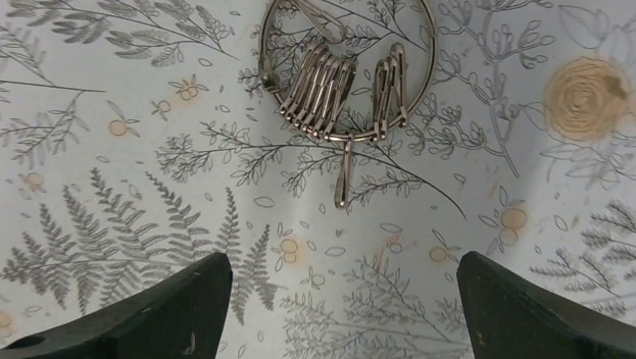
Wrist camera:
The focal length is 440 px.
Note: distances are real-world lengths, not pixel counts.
How far is the spot at 233,223 away from the spot at 532,316? Roughly is fine. -> about 174 mm
How far is the spot at 551,177 away from the spot at 560,289? Roughly is fine. -> about 61 mm
How far is the spot at 290,75 away from the spot at 289,139? Roughly is fine. -> about 31 mm
Estimate how far from the lens the spot at 560,289 is. Roughly is fine. -> about 223 mm
What distance separates the spot at 290,75 from the camera? Roughly is fine. -> about 218 mm
I need to know: is the spot at 289,139 over 100 mm from the camera? Write 1 for yes and 0 for no. -> 1
What's the distance from my viewpoint to the spot at 539,290? Roughly is fine. -> about 102 mm
Compare the spot at 233,223 with the spot at 532,316: which one is closer to the camera? -> the spot at 532,316
